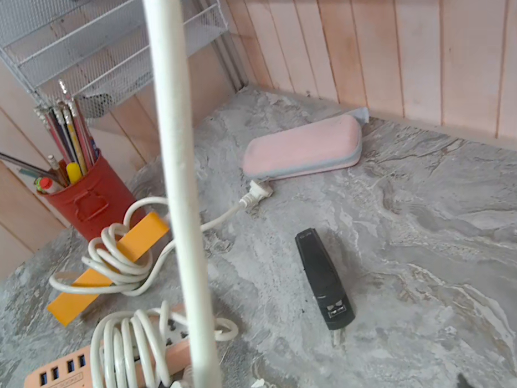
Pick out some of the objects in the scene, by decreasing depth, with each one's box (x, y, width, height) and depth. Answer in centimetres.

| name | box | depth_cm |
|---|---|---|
| red pencil cup | [44, 157, 100, 84] | 51.5 |
| pink zippered case | [242, 114, 120, 66] | 50.5 |
| orange power strip | [47, 212, 123, 114] | 43.7 |
| black handheld device | [295, 228, 60, 103] | 34.3 |

